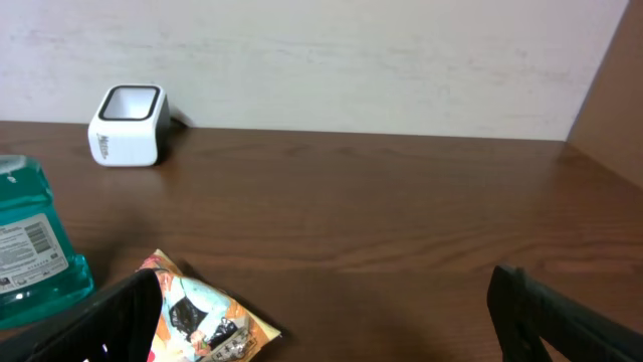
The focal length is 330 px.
[request] Which horizontal direction should the yellow snack bag at 208,330 be moved so that it is in the centre of the image, not off to one side?
[reply] right
[request] To keep away from the teal mouthwash bottle, should the gripper head left or head right?
[reply] right
